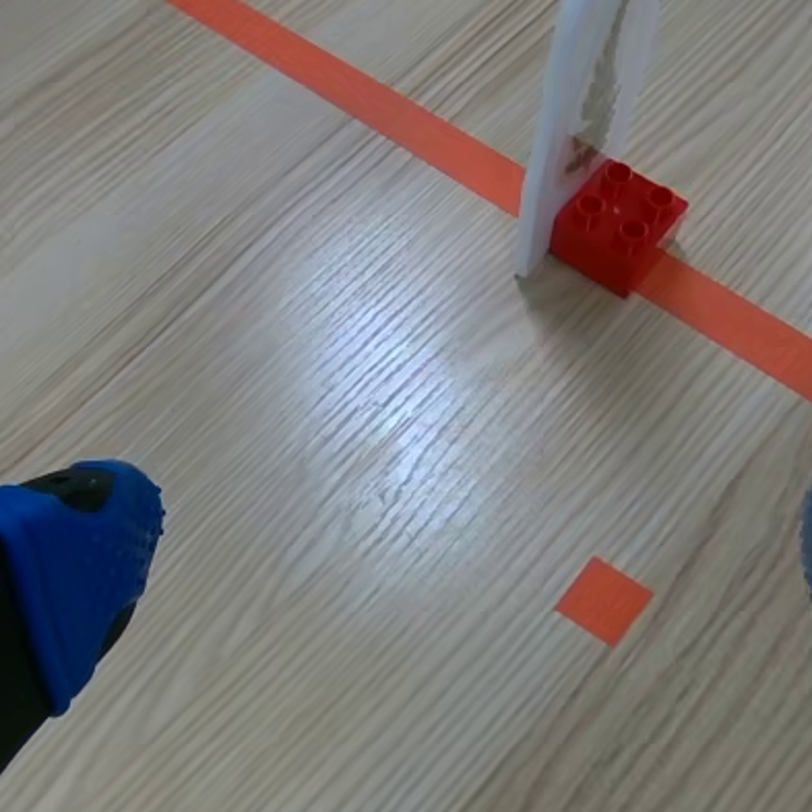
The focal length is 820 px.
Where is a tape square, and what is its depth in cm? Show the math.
Location: (602, 598)
Endpoints: (573, 581), (634, 620)
Size in the image = √((634 − 573)² + (620 − 581)²) = 72 px
Physical size ≈ 2.0 cm
Distance from the camera = focal length × physical size ÷ size in the image = 820 × 2.0 ÷ 72 = 22.8 cm
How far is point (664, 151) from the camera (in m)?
0.286
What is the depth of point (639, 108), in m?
0.295
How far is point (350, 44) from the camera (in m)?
0.322
